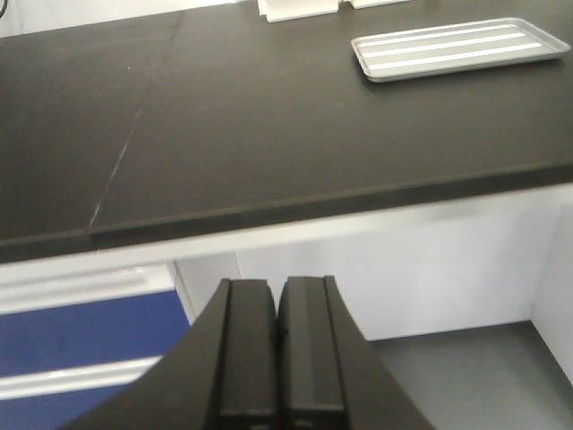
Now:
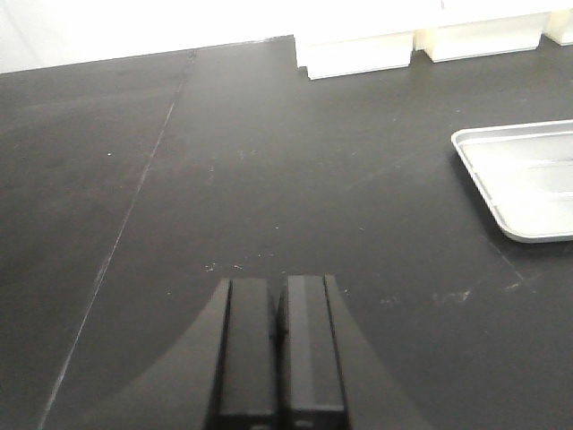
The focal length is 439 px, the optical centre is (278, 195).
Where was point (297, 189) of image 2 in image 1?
[256, 75]
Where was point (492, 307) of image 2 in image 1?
[354, 108]
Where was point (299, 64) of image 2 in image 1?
[261, 14]
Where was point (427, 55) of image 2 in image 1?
[351, 5]
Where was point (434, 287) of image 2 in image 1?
[326, 104]
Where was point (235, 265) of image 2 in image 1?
[217, 106]
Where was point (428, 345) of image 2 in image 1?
[318, 122]
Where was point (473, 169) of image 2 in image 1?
[361, 57]
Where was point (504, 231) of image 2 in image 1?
[368, 78]
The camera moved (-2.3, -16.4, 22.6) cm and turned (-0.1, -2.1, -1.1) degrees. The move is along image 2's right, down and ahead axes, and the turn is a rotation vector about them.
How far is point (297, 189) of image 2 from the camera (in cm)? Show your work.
Same point in image 1: (256, 75)
Lens distortion: small
With the camera's turn undone = (256, 75) rotated by (0.1, 2.1, 1.1) degrees = (274, 74)
Shift in y = 74 - 189 = -115 px
Pixels from centre = 74 - 195 = -121 px
Depth = (focal length × move down - pixels from centre × move ahead) / shift = (439 × (-16.4) - (-121) × 22.6) / (-115) = (-7199.6 - (-2734.6)) / (-115) = -4465 / (-115) = 38.8 cm
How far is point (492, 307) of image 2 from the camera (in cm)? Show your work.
Same point in image 1: (354, 108)
Lens distortion: small
With the camera's turn undone = (354, 108) rotated by (0.1, 2.1, 1.1) degrees = (372, 108)
Shift in y = 108 - 307 = -199 px
Pixels from centre = 108 - 195 = -87 px
Depth = (focal length × move down - pixels from centre × move ahead) / shift = (439 × (-16.4) - (-87) × 22.6) / (-199) = (-7199.6 - (-1966.2)) / (-199) = -5233.4 / (-199) = 26.3 cm
